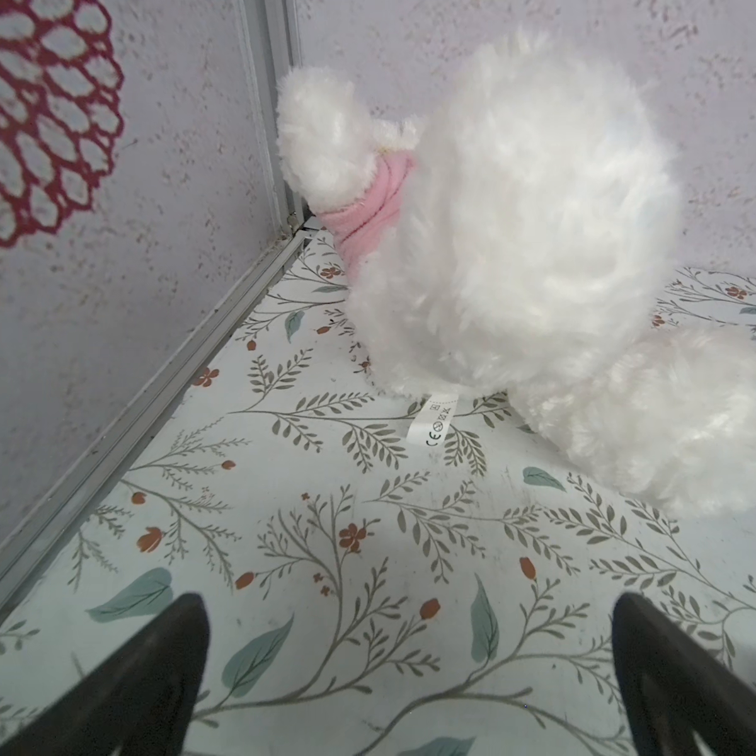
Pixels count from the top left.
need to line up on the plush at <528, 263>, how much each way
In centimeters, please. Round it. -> Right by 3 centimetres, up by 6 centimetres
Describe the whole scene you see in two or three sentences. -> A fluffy white stuffed toy with a pink garment and a white label sits on a surface printed with leaves, branches and small reddish-brown flowers. Pale speckled panels stand behind it and to the left, and the left one has a dark pink, net-like pattern. Two dark gripper fingers show at the bottom of the view.
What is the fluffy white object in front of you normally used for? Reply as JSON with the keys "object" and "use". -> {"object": "stuffed toy", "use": "playing with or cuddling"}
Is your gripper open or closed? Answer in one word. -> Open
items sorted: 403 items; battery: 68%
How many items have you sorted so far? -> 403 items
